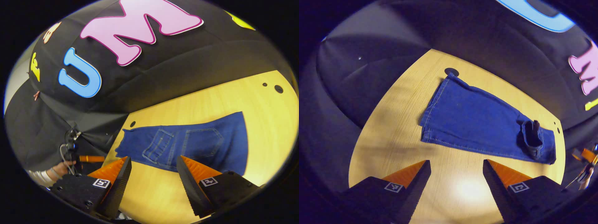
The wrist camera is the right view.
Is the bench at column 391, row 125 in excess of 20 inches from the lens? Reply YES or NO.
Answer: NO
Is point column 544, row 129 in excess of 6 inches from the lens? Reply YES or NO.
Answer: YES
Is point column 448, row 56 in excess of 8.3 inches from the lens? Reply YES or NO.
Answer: YES
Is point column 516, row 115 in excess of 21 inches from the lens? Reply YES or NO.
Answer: NO
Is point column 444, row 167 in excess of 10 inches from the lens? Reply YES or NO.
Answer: NO
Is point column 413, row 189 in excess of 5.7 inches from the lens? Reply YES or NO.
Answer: NO
